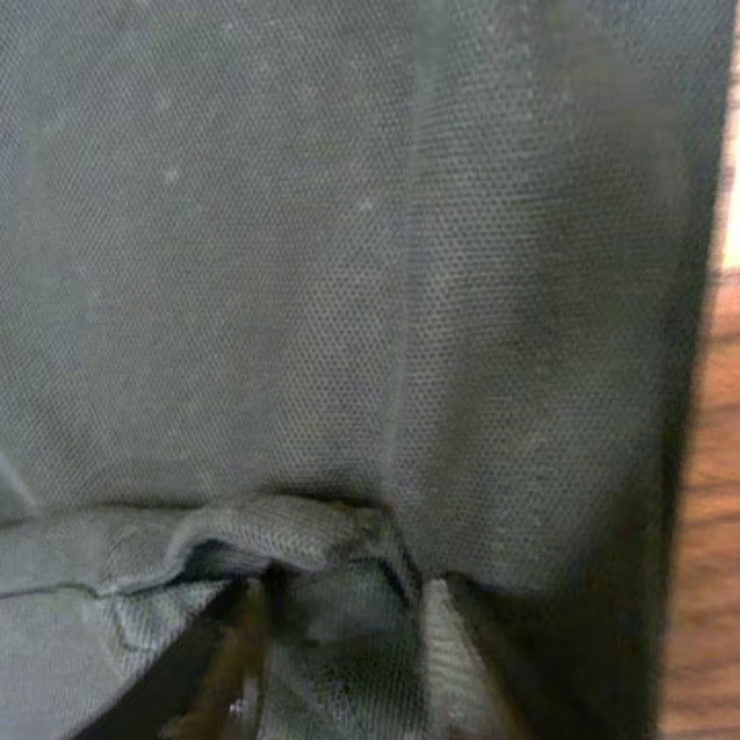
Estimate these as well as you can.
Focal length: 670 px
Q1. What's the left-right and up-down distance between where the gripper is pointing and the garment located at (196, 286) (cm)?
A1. left: 2.4 and up: 3.8

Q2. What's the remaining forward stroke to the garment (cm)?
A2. 3.1

